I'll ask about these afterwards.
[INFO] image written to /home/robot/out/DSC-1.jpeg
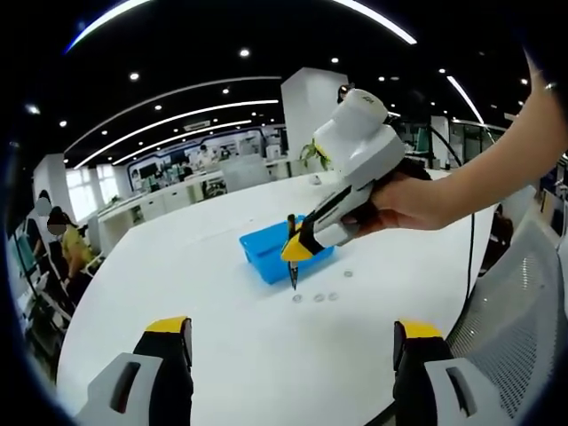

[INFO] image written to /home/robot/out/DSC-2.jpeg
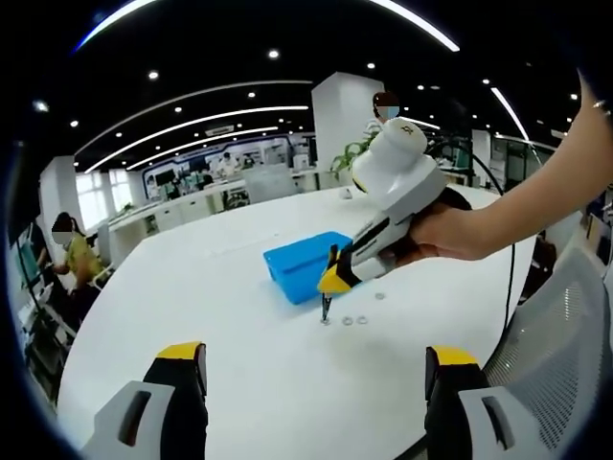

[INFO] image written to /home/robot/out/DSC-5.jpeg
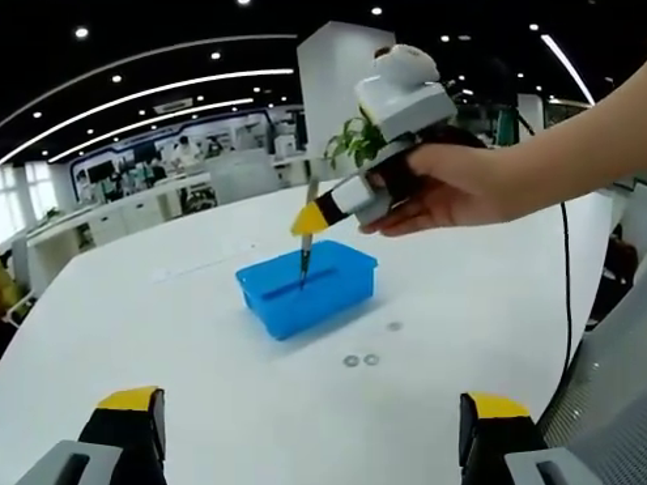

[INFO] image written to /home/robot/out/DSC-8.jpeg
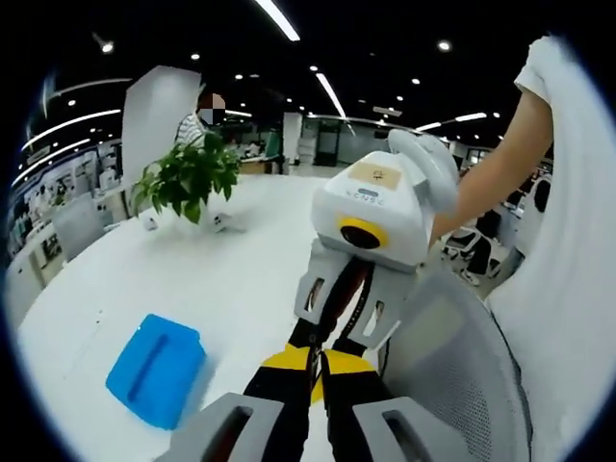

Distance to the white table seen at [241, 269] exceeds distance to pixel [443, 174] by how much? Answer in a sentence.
The white table seen at [241, 269] is 39 cm farther back.

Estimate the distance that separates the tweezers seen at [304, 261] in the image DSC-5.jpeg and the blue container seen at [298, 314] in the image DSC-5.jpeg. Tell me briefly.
About 7 cm.

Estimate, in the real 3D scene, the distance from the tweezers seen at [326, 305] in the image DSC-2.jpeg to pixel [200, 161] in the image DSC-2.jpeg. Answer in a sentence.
It's about 550 cm.

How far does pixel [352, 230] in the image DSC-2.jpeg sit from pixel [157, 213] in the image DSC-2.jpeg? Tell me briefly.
Looks like 262 cm.

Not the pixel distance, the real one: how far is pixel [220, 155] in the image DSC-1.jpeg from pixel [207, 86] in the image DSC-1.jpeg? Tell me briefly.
Close to 216 cm.

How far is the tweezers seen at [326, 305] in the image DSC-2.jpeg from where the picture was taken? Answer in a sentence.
I'd estimate 26 cm.

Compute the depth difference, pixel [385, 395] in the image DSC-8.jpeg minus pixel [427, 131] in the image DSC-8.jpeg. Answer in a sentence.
I'd say -488 cm.

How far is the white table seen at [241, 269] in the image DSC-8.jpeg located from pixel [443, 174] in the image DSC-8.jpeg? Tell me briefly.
About 47 cm, straight-line.

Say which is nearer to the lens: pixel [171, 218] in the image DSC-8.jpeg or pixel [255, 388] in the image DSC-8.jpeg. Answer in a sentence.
Pixel [255, 388] in the image DSC-8.jpeg is closer to the camera.

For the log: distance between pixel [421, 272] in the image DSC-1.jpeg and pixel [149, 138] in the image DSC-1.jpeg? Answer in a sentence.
They're about 608 cm apart.

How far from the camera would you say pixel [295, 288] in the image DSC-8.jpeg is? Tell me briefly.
About 44 cm from the camera.

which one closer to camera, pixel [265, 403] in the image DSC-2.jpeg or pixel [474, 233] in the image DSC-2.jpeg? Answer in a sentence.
I'd say pixel [474, 233] in the image DSC-2.jpeg.

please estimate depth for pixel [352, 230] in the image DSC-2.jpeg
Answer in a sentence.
It's roughly 58 cm from the lens.

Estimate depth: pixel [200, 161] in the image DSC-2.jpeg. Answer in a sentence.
It's roughly 422 cm from the lens.

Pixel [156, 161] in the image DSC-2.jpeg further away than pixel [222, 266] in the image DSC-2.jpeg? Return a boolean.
True

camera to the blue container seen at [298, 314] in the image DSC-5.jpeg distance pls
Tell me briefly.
Looks like 31 cm.

